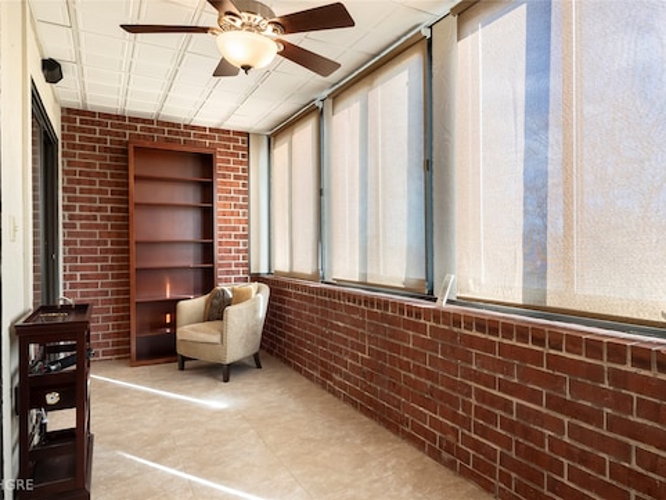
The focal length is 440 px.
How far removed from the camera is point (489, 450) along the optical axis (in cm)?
219

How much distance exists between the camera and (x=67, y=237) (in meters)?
5.00

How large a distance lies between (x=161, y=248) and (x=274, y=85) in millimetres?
2445

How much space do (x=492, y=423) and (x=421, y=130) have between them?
1.87 m

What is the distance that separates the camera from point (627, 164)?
1.72 m

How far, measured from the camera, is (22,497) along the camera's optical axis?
2187 mm

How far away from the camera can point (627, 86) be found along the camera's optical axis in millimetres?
1719

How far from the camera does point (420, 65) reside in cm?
297

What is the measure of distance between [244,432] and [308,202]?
248 centimetres

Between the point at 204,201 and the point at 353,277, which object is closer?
the point at 353,277

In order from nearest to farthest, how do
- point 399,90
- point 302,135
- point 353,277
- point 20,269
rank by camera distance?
point 20,269 → point 399,90 → point 353,277 → point 302,135

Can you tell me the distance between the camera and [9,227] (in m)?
2.17

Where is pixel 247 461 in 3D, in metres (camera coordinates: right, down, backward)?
(-0.50, 1.25, -2.64)

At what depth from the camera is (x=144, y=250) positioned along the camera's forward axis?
5.25 metres

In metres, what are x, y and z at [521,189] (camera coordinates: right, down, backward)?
(0.98, -0.32, -2.20)

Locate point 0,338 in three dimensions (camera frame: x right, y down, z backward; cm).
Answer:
(-135, 36, -192)

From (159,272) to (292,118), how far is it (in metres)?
2.37

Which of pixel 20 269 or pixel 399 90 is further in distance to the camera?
pixel 399 90

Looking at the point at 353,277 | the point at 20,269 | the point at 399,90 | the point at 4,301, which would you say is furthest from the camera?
the point at 353,277

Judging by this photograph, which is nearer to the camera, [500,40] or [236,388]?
[500,40]

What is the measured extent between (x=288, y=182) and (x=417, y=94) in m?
2.53

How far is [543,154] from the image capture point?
82.1 inches

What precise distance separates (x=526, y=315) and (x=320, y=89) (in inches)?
115
